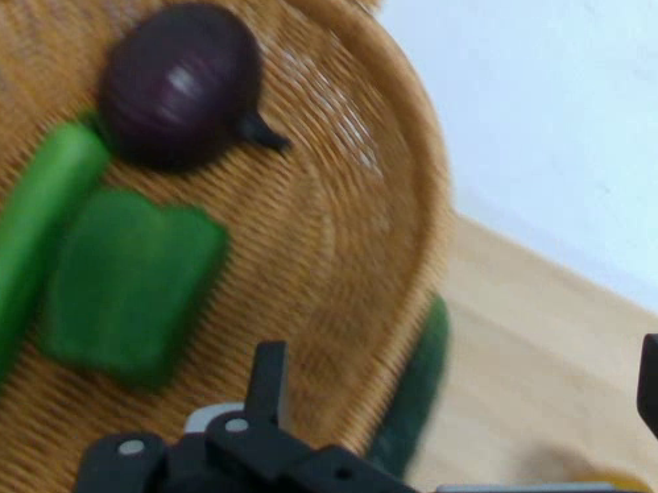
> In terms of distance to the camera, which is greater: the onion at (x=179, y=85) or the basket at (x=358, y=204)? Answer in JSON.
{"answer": "basket"}
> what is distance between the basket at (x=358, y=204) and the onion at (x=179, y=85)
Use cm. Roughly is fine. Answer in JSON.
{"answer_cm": 11}
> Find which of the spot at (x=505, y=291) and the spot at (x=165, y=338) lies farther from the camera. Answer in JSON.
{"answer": "spot at (x=505, y=291)"}
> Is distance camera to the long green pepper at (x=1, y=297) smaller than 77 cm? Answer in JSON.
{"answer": true}
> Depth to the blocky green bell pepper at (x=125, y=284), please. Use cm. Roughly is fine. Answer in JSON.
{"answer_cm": 31}
